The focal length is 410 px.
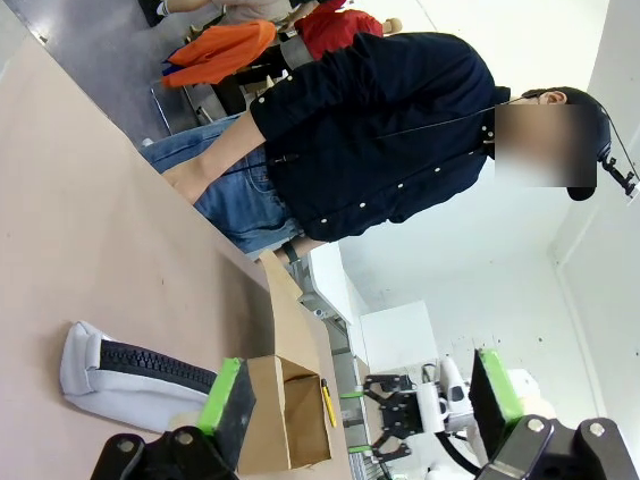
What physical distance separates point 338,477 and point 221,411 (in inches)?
41.88

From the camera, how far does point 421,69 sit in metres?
0.724

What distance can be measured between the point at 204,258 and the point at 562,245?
327.6 centimetres

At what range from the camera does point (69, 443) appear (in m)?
0.291

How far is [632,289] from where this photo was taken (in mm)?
2106

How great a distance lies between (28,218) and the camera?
1.057ft

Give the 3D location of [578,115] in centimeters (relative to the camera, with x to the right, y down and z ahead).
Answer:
(52.7, -25.6, 70.0)

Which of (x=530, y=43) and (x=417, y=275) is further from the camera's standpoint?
(x=417, y=275)

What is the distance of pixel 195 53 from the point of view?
1.991 metres

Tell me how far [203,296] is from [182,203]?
0.499 feet

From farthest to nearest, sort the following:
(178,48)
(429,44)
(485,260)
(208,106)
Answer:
(485,260), (208,106), (178,48), (429,44)

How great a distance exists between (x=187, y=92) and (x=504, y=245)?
2.670m

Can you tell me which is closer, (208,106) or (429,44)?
(429,44)

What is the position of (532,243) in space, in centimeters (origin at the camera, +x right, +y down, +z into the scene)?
(181.4, 3.2, 319.3)

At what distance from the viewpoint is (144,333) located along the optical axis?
1.500 ft

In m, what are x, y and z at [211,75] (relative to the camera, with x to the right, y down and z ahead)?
(-0.574, -0.863, 1.999)

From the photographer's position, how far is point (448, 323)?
3411 mm

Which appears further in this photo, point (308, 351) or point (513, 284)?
point (513, 284)

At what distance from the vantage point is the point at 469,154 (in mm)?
811

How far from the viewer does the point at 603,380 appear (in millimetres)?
2718

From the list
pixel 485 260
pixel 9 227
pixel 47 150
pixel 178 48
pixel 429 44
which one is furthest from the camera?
pixel 485 260

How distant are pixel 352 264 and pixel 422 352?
1063 millimetres

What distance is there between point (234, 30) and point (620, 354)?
10.954 feet
